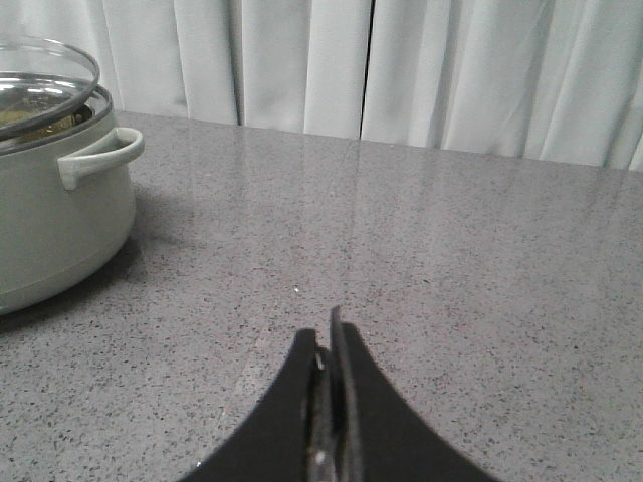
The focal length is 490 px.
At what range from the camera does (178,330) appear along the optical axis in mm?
375

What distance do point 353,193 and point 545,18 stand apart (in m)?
0.336

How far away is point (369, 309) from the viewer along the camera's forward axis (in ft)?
1.335

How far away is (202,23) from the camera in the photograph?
732 mm

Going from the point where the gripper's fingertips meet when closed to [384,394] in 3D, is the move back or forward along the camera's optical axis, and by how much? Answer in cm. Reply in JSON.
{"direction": "back", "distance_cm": 3.3}

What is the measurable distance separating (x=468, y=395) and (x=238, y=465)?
0.992 ft

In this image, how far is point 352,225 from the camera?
0.531 m

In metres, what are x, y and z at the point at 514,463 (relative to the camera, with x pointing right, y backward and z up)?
(0.114, -0.291, -0.136)

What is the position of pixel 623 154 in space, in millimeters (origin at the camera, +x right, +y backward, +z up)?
(430, -705, 106)

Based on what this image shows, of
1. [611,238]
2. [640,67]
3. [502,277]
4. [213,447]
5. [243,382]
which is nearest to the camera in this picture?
[213,447]

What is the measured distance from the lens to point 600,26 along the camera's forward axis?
2.059 feet

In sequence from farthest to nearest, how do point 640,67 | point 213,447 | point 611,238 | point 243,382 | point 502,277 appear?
point 640,67 > point 611,238 > point 502,277 > point 243,382 > point 213,447

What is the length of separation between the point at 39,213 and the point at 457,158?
55.0 cm

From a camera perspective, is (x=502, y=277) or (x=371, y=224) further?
(x=371, y=224)

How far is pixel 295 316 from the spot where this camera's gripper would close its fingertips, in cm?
28.2

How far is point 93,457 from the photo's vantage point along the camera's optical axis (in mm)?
283

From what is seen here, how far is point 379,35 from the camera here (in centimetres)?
69.3

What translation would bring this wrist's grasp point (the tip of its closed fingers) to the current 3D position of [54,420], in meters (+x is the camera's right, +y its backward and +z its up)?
(-0.163, -0.186, -0.084)

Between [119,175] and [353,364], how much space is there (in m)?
0.369

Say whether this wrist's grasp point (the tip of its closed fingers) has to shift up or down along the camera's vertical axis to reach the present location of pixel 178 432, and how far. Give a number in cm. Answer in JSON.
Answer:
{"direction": "down", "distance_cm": 9.0}

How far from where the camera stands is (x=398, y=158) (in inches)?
28.01

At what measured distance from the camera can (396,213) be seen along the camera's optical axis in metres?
0.562

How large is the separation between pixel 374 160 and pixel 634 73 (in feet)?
1.155

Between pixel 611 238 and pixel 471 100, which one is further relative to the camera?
pixel 471 100

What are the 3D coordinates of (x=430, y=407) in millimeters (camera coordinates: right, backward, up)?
(73, -324, -116)

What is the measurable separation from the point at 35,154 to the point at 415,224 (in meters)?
0.363

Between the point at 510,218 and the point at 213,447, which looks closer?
the point at 213,447
